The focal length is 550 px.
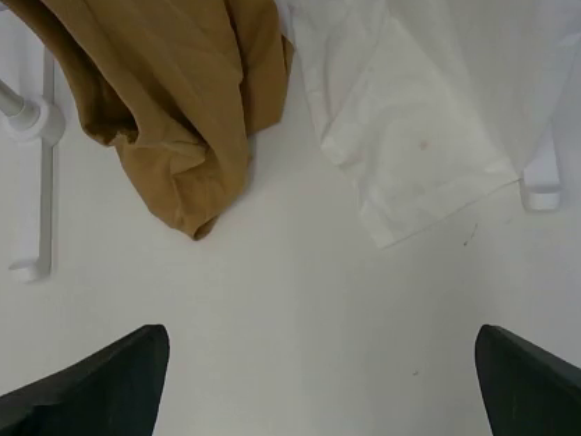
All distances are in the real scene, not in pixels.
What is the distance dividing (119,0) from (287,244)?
9.65 inches

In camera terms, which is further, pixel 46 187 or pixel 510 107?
pixel 46 187

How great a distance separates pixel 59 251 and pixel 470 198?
0.408 meters

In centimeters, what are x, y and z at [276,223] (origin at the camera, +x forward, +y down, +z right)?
(52.1, 0.6, -1.2)

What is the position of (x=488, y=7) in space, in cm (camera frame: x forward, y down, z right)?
(39.4, -15.0, 14.2)

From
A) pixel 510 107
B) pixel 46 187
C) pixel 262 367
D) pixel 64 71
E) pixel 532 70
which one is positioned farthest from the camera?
pixel 46 187

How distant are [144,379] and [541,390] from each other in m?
0.091

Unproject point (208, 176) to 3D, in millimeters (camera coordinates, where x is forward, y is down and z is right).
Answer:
(509, -37, -74)

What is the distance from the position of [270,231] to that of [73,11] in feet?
0.843

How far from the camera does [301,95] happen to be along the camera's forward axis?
56.9cm

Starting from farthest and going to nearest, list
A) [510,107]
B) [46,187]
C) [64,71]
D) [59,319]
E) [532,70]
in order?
[46,187] > [59,319] > [510,107] > [532,70] > [64,71]

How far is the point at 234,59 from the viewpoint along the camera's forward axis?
0.522 metres

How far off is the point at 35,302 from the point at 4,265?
60mm

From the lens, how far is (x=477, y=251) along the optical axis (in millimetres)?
466

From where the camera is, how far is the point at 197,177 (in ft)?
1.681

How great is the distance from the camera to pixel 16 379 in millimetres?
524

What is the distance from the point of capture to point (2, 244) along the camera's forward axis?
588 millimetres

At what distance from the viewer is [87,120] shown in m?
0.387

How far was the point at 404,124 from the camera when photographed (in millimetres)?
525

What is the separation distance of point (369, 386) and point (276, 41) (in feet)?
1.126

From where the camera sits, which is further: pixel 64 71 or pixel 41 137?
pixel 41 137

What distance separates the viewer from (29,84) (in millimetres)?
639

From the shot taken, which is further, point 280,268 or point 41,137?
point 41,137
